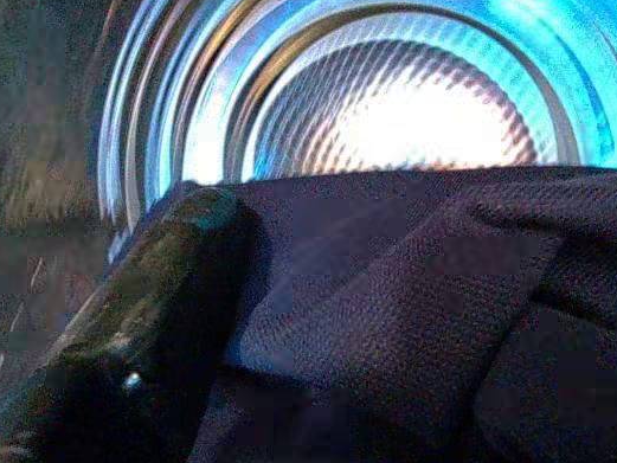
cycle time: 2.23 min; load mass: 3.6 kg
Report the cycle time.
2.23 min

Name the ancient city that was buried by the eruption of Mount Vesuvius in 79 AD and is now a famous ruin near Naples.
The city was Pompeii.

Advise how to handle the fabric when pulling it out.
Grip a fold firmly and pull slowly

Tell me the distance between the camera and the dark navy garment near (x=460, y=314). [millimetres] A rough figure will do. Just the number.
62

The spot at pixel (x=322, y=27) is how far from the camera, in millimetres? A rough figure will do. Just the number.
454

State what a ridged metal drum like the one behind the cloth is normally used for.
Tumbling laundry to wash or dry it

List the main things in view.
Dark fabric, shiny metal drum, dark gripper finger

